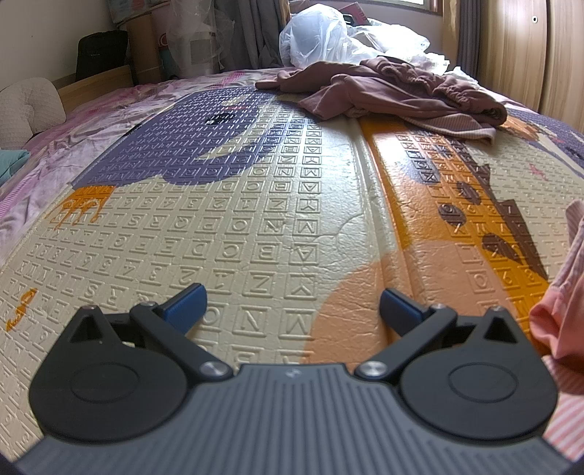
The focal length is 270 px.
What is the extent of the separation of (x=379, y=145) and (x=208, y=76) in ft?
3.540

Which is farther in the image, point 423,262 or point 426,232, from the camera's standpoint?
point 426,232

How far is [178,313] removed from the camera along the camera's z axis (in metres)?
0.108

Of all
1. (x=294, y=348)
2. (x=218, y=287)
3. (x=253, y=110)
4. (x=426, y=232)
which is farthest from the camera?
(x=253, y=110)

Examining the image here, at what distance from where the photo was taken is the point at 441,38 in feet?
4.401

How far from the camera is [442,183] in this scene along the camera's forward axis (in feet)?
0.765

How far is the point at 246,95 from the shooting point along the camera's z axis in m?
0.511

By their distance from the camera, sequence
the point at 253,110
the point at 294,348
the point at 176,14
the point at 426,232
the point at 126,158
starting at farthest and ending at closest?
the point at 176,14, the point at 253,110, the point at 126,158, the point at 426,232, the point at 294,348

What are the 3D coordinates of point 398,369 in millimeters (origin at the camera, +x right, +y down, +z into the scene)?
(29, 39, 63)

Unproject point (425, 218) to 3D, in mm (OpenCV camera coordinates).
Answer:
(104, -5, 197)

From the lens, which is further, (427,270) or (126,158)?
(126,158)

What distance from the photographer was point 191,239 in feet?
0.622

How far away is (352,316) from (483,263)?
4.13 inches

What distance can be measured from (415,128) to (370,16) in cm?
163.1

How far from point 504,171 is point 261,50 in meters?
1.449

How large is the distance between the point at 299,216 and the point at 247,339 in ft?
0.342

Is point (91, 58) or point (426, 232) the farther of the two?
point (91, 58)

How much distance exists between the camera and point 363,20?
108.2 centimetres

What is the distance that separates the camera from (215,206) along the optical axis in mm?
218

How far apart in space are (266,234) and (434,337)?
137 millimetres

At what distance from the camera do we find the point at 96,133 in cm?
49.6

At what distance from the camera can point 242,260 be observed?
6.78 inches

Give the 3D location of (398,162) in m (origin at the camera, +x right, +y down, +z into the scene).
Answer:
(0.112, -0.067, 0.269)
